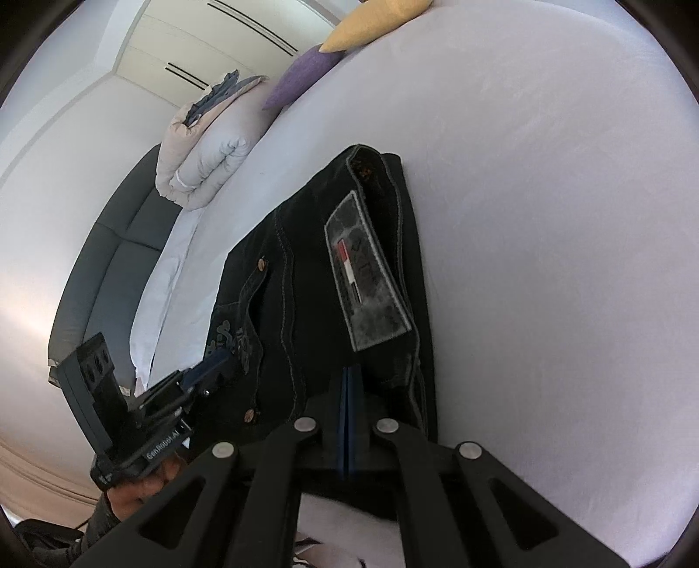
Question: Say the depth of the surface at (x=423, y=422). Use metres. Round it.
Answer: 0.10 m

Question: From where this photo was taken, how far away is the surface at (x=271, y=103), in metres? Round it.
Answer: 0.84 m

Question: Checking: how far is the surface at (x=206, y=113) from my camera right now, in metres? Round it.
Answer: 0.82 m

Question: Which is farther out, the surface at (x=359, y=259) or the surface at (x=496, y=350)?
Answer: the surface at (x=359, y=259)

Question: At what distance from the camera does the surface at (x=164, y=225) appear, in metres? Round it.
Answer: 1.38 m

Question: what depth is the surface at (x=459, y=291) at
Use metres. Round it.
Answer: 0.11 m

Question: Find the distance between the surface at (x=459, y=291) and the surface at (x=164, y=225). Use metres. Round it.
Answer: 1.83 m

